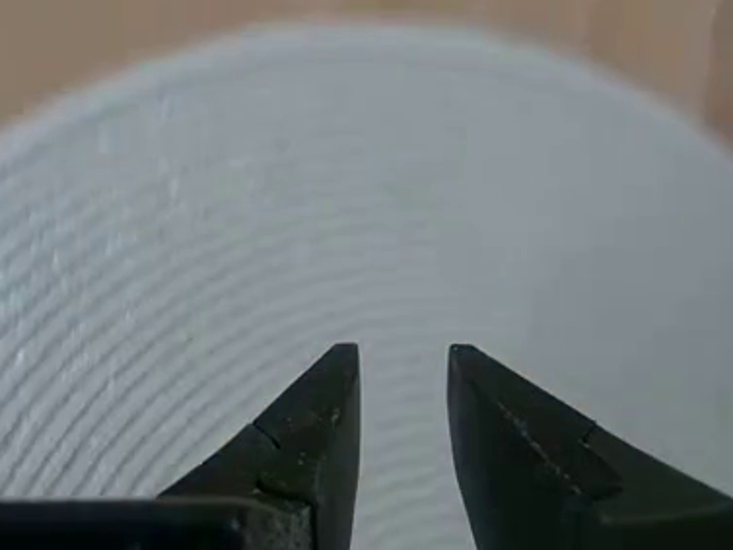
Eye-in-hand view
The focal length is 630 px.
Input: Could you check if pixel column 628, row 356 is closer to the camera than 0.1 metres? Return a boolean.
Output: False
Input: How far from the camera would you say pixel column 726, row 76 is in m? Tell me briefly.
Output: 0.217 metres from the camera.
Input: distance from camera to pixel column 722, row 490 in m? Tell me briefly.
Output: Approximately 0.208 metres.
